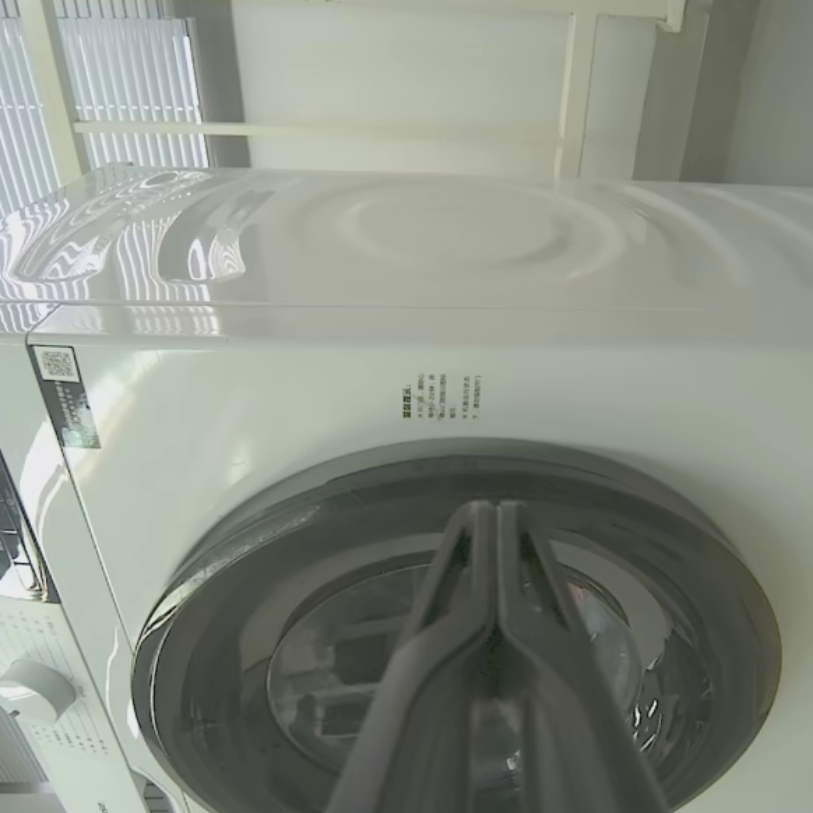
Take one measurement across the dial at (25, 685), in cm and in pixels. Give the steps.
True size ≈ 5.2 cm
Edge pixels: (7, 668), (59, 716)
Size in the image = sqrt((59 - 7)^2 + (716 - 668)^2) = 71 px
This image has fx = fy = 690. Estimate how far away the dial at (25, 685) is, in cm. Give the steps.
Distance from the camera = focal length * true size / size in the image = 690 * 5.2 / 71 = 50.5 cm
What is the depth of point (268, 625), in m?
0.457
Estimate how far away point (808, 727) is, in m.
0.559
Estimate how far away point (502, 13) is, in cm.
101.0
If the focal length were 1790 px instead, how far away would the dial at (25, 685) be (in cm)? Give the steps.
Distance from the camera = focal length * true size / size in the image = 1790 * 5.2 / 71 = 131.1 cm
